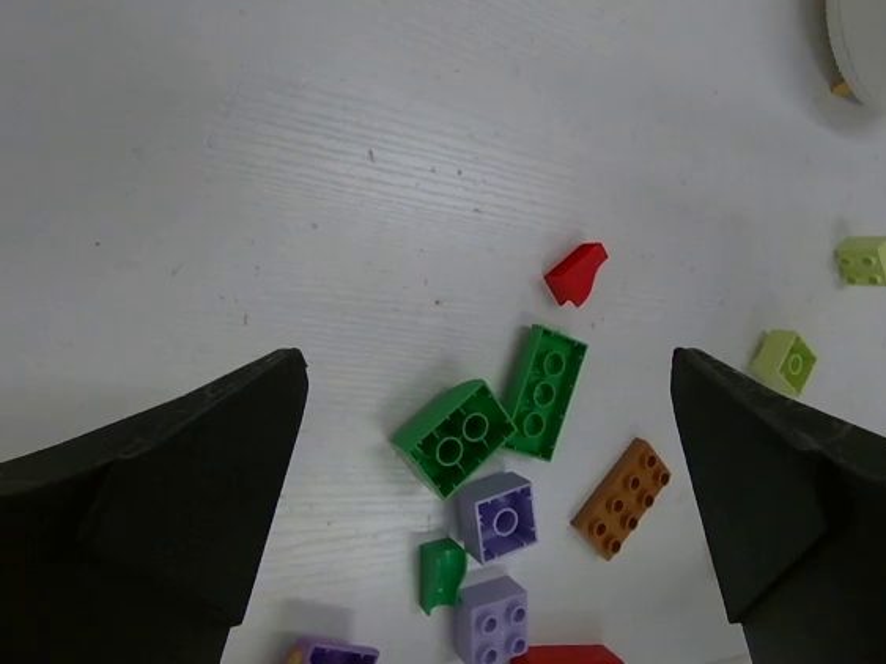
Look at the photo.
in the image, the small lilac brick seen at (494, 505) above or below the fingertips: Below.
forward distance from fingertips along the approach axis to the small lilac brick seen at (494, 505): 2.4 centimetres.
